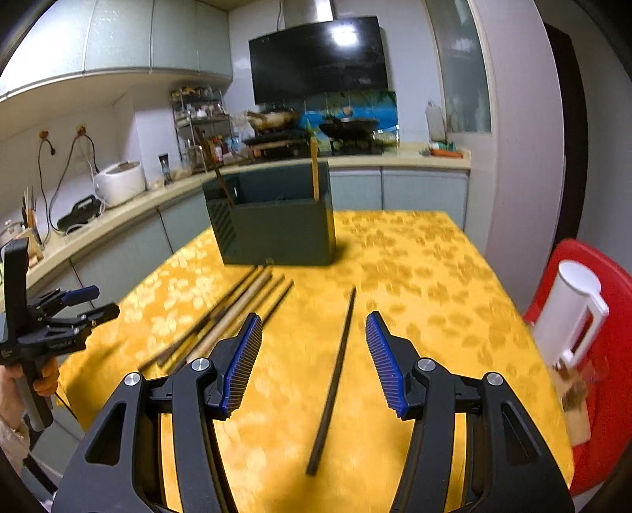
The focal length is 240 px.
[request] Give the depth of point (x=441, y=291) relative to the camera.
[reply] Estimated at 300 mm.
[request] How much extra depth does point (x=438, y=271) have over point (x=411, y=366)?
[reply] It's 264 mm deeper.
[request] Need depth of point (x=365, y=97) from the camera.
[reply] I'd say 1222 mm.
